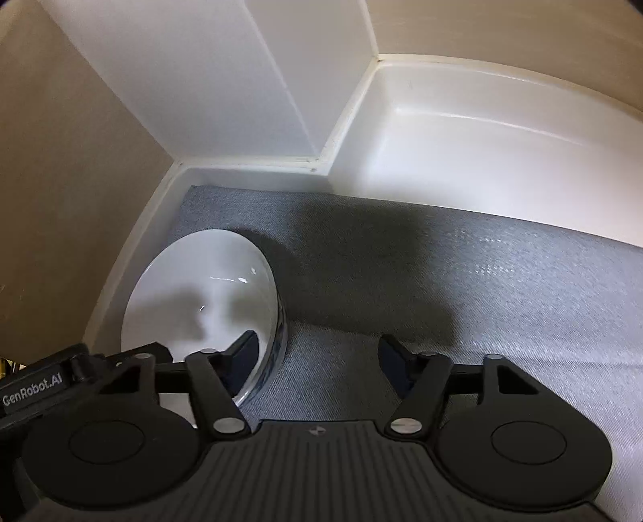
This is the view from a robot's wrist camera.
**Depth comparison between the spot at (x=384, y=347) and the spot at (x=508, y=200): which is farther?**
spot at (x=508, y=200)

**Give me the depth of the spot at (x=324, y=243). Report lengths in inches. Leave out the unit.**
8.4

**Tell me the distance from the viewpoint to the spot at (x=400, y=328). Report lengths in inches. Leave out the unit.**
6.9

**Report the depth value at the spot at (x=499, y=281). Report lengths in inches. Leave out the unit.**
6.3

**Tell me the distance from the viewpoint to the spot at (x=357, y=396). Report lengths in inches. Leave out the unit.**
6.6

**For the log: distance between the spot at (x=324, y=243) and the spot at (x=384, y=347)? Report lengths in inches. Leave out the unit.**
4.2

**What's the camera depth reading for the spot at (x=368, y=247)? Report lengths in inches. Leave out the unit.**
8.0

